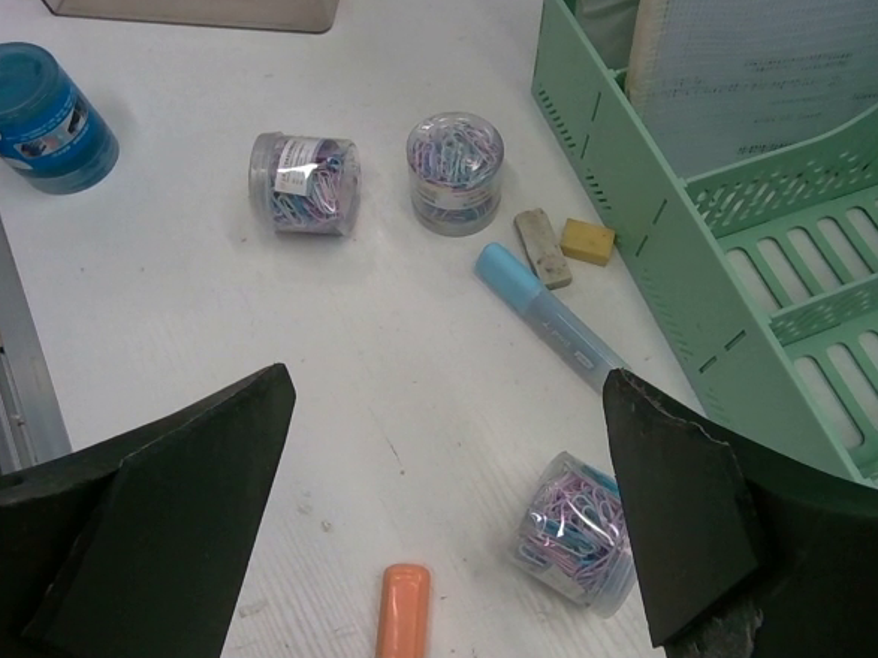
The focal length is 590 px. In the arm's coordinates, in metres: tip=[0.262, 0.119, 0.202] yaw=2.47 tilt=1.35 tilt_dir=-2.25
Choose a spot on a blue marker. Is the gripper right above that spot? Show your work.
Blue marker: pixel (498, 268)
Going straight down, the gripper lands at: (446, 502)
Error right in the picture ≈ 0.027 m
Error up in the picture ≈ 0.134 m
Picture right, in the arm's axes = (cos(yaw), sin(yaw)) = (cos(2.47), sin(2.47)) = (-0.783, 0.622)
Picture up, in the arm's axes = (-sin(yaw), cos(yaw)) = (-0.622, -0.783)
Move = error right × picture right + error up × picture up = 0.027 × (-0.783, 0.622) + 0.134 × (-0.622, -0.783) = (-0.104, -0.088) m
Target = tip + move = (0.262, 0.119) + (-0.104, -0.088) = (0.158, 0.031) m
Distance to move = √((-0.104)² + (-0.088)²) = 0.136 m
Lined up (within 0.02 m)? 0.136 ≥ 0.02, so no
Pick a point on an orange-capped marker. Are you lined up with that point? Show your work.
Orange-capped marker: pixel (406, 592)
Going straight down, the gripper lands at: (446, 502)
Error right in the picture ≈ -0.019 m
Error up in the picture ≈ -0.046 m
Picture right, in the arm's axes = (cos(yaw), sin(yaw)) = (cos(2.47), sin(2.47)) = (-0.783, 0.622)
Picture up, in the arm's axes = (-sin(yaw), cos(yaw)) = (-0.622, -0.783)
Move = error right × picture right + error up × picture up = -0.019 × (-0.783, 0.622) + (-0.046) × (-0.622, -0.783) = (0.043, 0.024) m
Target = tip + move = (0.262, 0.119) + (0.043, 0.024) = (0.305, 0.143) m
Distance to move = √(0.043² + 0.024²) = 0.049 m
Lined up (within 0.02 m)? 0.049 ≥ 0.02, so no
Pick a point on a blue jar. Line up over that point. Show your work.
Blue jar: pixel (50, 136)
Going straight down, the gripper lands at: (446, 502)
Error right in the picture ≈ -0.248 m
Error up in the picture ≈ 0.205 m
Picture right, in the arm's axes = (cos(yaw), sin(yaw)) = (cos(2.47), sin(2.47)) = (-0.783, 0.622)
Picture up, in the arm's axes = (-sin(yaw), cos(yaw)) = (-0.622, -0.783)
Move = error right × picture right + error up × picture up = -0.248 × (-0.783, 0.622) + 0.205 × (-0.622, -0.783) = (0.067, -0.315) m
Target = tip + move = (0.262, 0.119) + (0.067, -0.315) = (0.329, -0.196) m
Distance to move = √(0.067² + (-0.315)²) = 0.322 m
Lined up to begin with (within 0.02 m)? 0.322 ≥ 0.02, so no
